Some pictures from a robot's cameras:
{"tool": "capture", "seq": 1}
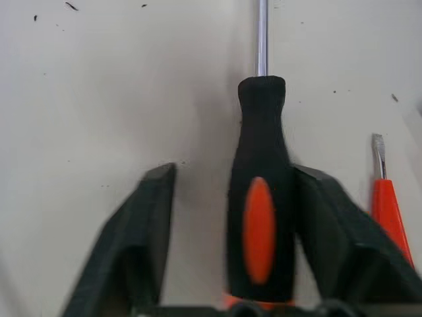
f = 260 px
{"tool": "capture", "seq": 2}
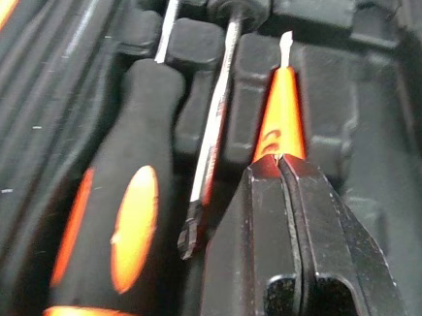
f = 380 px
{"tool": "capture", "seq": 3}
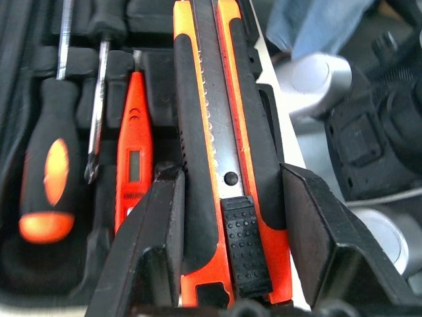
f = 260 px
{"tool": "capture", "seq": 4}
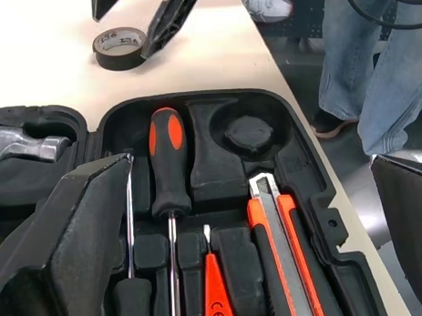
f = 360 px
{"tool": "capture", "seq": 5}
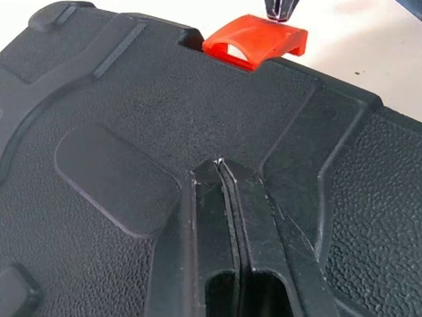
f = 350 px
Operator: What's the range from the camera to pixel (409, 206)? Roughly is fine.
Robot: 10 cm
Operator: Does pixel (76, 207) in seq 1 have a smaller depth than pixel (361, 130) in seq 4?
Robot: Yes
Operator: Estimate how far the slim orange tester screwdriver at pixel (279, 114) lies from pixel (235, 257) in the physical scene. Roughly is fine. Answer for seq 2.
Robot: 6 cm
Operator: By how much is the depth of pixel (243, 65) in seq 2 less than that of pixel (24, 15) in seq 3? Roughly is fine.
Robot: 2 cm
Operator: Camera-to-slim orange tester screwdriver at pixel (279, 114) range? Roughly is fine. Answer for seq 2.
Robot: 12 cm
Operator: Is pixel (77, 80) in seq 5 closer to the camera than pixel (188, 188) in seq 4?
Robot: Yes
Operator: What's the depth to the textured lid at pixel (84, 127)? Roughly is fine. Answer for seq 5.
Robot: 13 cm
